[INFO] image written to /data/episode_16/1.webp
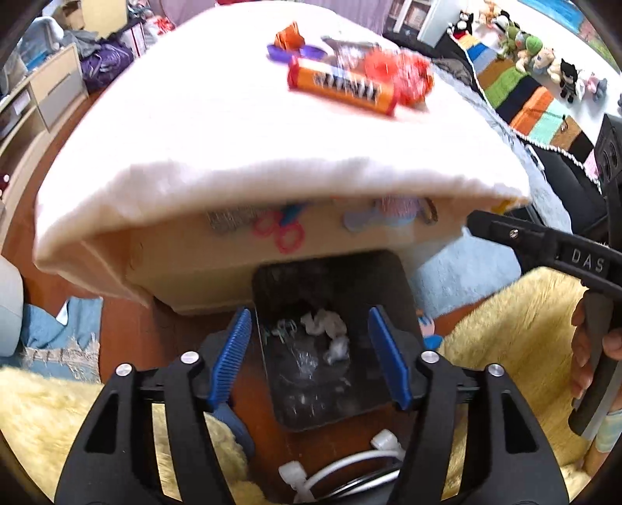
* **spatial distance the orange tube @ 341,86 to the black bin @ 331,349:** 42.3 centimetres
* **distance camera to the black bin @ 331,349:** 43.2 centimetres
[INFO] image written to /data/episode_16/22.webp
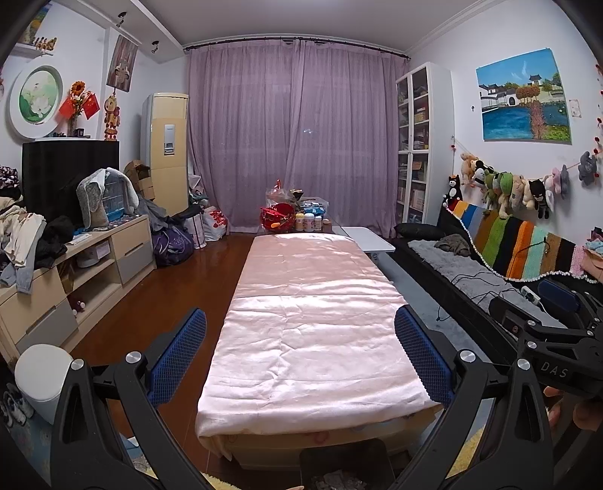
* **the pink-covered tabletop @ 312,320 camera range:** 58.2 centimetres
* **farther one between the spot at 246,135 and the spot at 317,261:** the spot at 246,135
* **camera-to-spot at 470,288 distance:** 104.6 centimetres
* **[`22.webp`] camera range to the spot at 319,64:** 213.7 centimetres
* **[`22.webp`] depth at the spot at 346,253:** 105.3 centimetres
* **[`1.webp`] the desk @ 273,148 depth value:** 13.4 centimetres
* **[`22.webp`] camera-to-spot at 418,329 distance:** 8.7 centimetres
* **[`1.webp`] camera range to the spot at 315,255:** 28.6 centimetres
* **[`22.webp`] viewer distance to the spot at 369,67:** 216.9 centimetres
